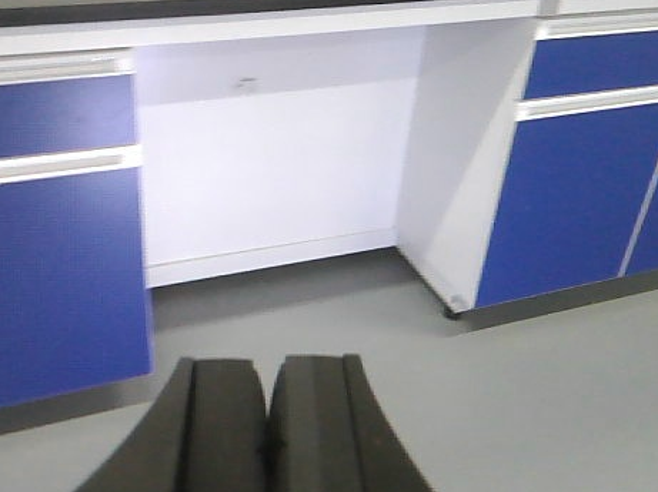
1. I want to know how far the spot at (545,111) is from the camera. In feet, please.
Approx. 4.3 feet
2. Along the viewing direction, how far away is the spot at (494,151), in feet?
Approx. 4.5 feet
3. What's the distance to the spot at (443,351) from the camera position, in feet?
Approx. 5.0 feet
